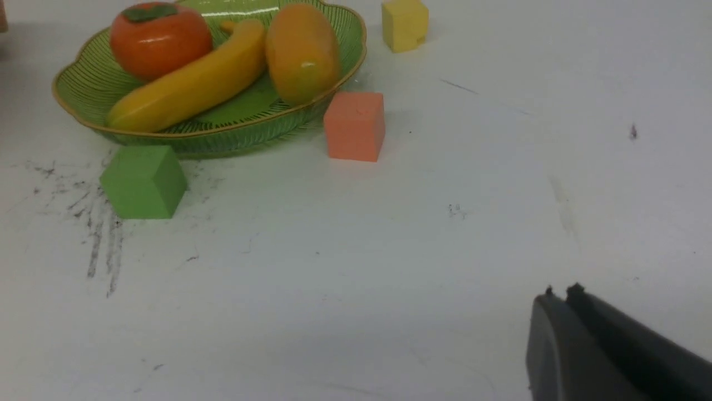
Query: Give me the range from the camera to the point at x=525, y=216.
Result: Its depth is about 314 mm.
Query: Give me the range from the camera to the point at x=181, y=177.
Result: Its depth is about 350 mm.
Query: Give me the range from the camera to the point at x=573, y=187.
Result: Its depth is about 329 mm.
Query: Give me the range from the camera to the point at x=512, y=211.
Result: Its depth is about 318 mm.
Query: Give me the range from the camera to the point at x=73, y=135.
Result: Its depth is about 421 mm.
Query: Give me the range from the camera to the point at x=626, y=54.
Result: Its depth is about 444 mm.
